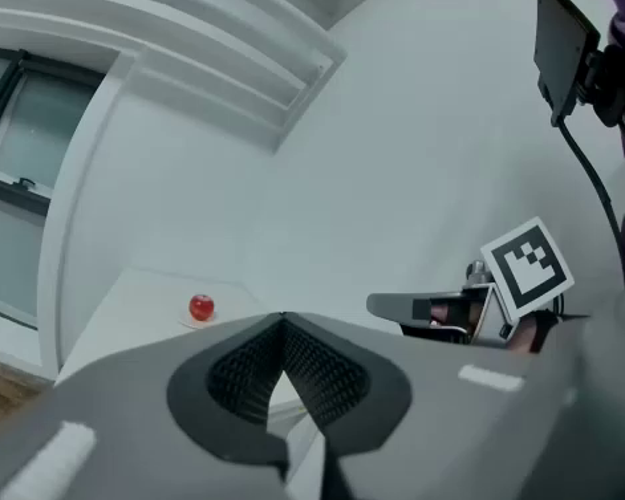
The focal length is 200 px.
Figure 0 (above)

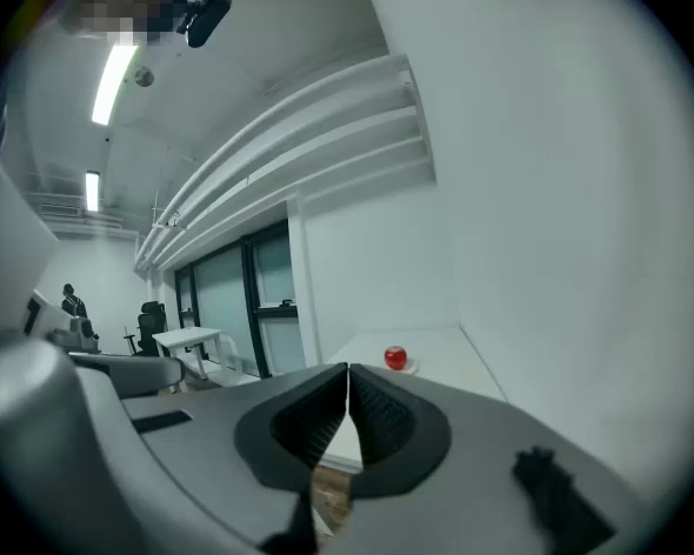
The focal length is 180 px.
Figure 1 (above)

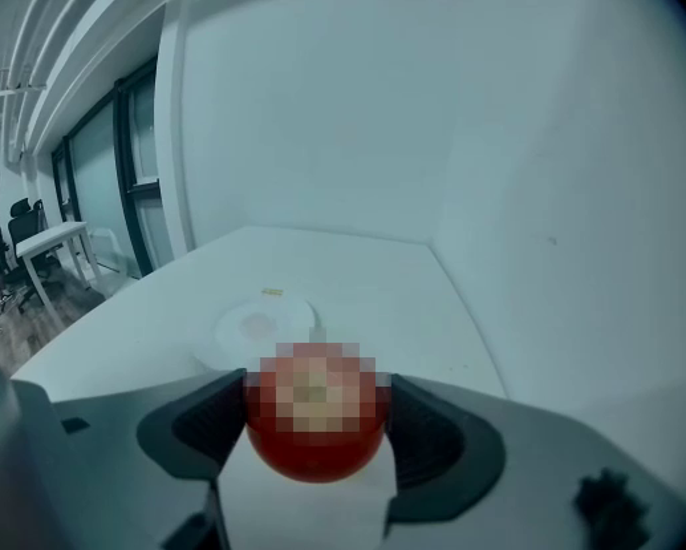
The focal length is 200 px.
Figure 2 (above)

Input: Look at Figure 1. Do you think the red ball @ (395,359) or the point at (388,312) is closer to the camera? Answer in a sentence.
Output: For the red ball @ (395,359) versus the point at (388,312), closer to the camera is the red ball @ (395,359).
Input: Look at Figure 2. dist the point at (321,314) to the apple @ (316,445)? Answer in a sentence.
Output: The straight-line distance between the point at (321,314) and the apple @ (316,445) is 8.4 inches.
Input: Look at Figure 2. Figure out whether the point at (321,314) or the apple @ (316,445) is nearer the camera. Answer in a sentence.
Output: In the depth comparison of the apple @ (316,445) and the point at (321,314), the closer one is the apple @ (316,445).
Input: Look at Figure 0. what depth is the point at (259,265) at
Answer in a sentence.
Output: Relative to the camera, the point at (259,265) sits at a depth of 39.9 inches.
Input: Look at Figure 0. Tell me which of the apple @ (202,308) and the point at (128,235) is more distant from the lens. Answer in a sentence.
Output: Of the two, the apple @ (202,308) and the point at (128,235), the farther is the point at (128,235).
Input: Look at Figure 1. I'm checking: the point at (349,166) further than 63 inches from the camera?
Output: No.
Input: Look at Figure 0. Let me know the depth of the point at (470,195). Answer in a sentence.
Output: The estimated depth of the point at (470,195) from the camera is 14.8 inches.
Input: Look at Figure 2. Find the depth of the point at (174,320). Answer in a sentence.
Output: Judging by eye, the point at (174,320) is 8.6 inches from the camera.
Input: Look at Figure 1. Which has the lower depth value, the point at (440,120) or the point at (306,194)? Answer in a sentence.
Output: Between the point at (440,120) and the point at (306,194), the one closer to the camera is the point at (440,120).
